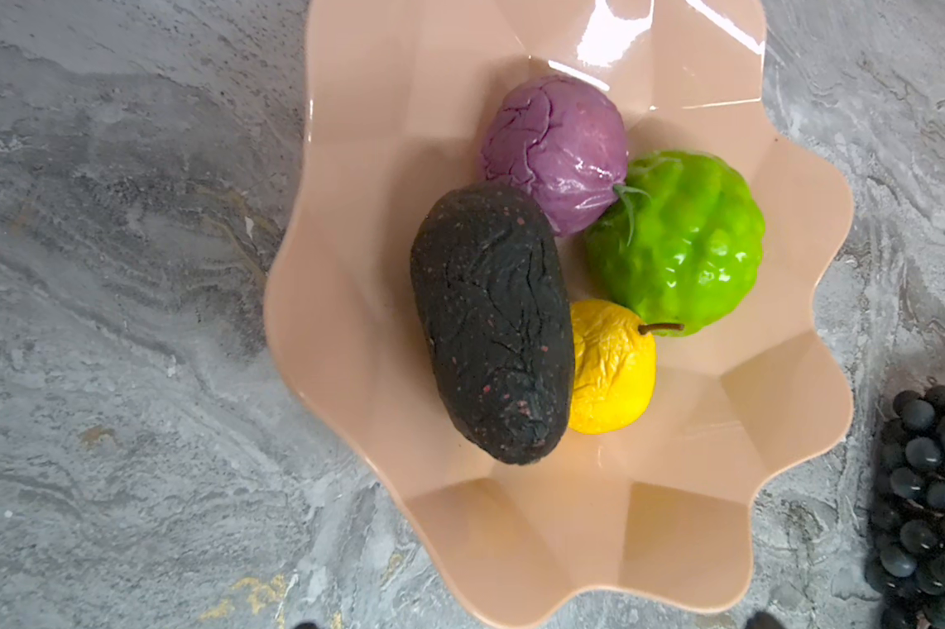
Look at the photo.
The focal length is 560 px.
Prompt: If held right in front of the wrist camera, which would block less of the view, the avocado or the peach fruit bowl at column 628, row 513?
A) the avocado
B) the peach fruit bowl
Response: A) the avocado

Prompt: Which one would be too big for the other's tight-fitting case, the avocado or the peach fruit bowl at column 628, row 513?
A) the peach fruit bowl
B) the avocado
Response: A) the peach fruit bowl

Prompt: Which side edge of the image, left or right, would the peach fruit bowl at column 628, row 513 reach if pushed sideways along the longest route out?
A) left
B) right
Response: A) left

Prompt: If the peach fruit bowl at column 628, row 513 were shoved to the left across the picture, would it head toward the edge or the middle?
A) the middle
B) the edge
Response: A) the middle

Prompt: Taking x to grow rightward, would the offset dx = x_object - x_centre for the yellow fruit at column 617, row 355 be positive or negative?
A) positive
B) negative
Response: A) positive

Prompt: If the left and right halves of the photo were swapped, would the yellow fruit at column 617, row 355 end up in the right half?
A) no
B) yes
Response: A) no

